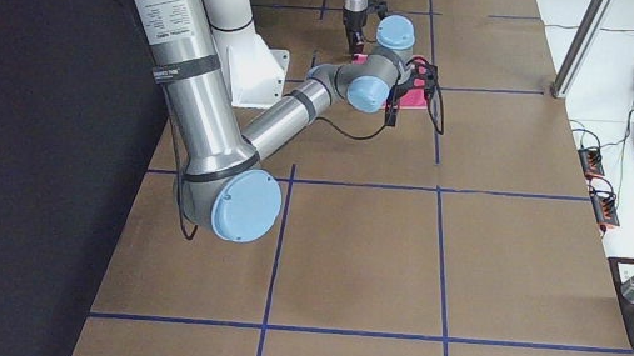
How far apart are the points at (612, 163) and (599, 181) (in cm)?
10.3
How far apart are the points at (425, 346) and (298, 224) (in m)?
0.43
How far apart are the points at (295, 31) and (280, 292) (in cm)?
98.4
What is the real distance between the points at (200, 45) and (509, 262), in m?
0.84
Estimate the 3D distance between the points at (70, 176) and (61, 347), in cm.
41.5
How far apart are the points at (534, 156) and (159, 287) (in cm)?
104.2
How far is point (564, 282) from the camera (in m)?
1.08
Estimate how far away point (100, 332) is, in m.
1.01
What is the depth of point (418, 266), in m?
1.11
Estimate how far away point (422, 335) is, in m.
1.01
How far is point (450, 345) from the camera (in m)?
1.00
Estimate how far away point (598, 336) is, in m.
1.01
